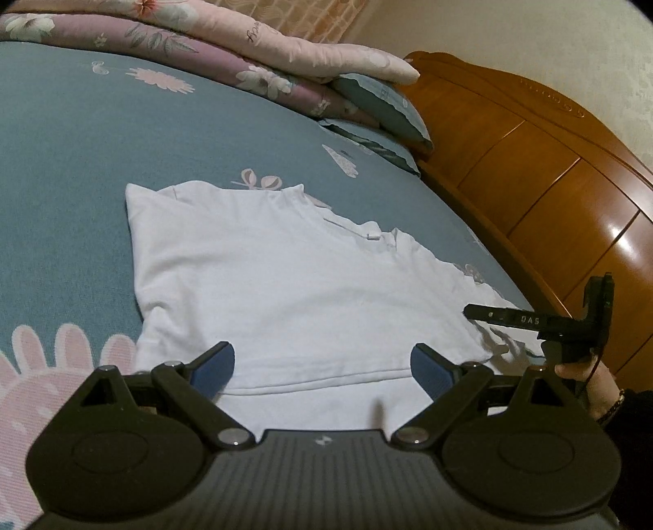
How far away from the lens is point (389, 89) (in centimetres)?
81.9

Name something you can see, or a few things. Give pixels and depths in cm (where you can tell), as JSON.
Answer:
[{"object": "white shirt", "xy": [285, 285], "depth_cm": 20.7}, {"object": "bedsheet", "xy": [61, 163]}]

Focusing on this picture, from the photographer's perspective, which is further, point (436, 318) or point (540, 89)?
point (540, 89)

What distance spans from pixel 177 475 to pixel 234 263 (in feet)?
0.53

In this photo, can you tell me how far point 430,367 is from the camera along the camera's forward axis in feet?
0.39

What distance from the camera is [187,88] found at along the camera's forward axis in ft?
1.49

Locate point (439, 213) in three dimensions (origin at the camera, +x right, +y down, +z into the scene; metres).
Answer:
(0.304, -0.166, 0.752)

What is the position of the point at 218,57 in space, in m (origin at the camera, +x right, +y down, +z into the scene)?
(-0.272, -0.564, 0.601)

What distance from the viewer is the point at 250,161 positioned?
34.2 centimetres

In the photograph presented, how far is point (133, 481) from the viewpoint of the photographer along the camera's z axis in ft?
0.13

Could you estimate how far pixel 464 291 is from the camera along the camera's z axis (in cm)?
40.7

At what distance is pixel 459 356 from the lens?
0.862 feet

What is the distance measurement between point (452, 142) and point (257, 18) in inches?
64.81

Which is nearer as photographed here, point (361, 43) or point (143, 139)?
point (143, 139)

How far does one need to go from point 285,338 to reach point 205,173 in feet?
0.62

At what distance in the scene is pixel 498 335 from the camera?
1.172 feet

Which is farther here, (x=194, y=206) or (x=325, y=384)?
(x=194, y=206)

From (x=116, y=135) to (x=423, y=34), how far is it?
188.2 cm
